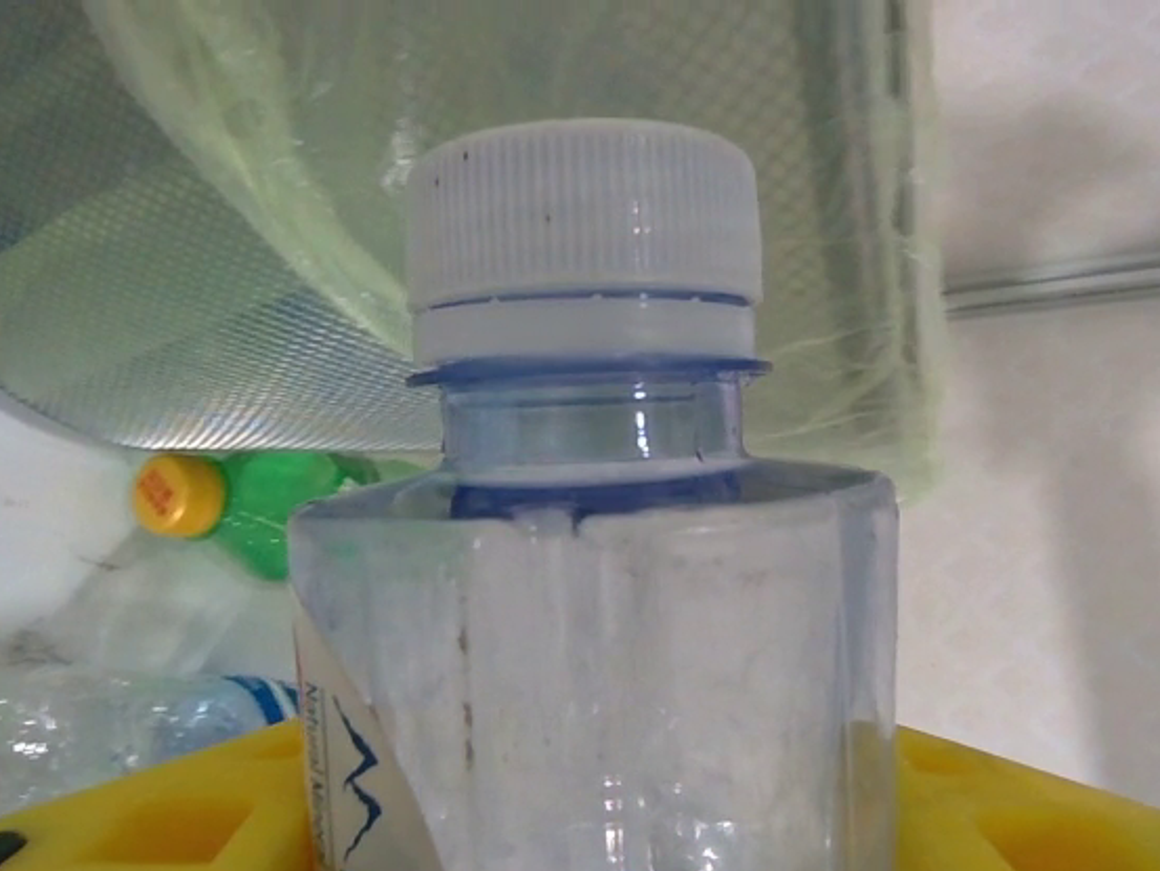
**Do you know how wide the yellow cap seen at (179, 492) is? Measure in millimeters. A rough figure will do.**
Roughly 32 millimeters.

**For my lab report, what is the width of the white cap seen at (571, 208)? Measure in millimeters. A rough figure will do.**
Roughly 17 millimeters.

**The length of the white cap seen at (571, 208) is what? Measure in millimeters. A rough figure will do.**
Roughly 29 millimeters.

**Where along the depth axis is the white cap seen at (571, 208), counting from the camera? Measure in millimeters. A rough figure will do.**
Roughly 61 millimeters.

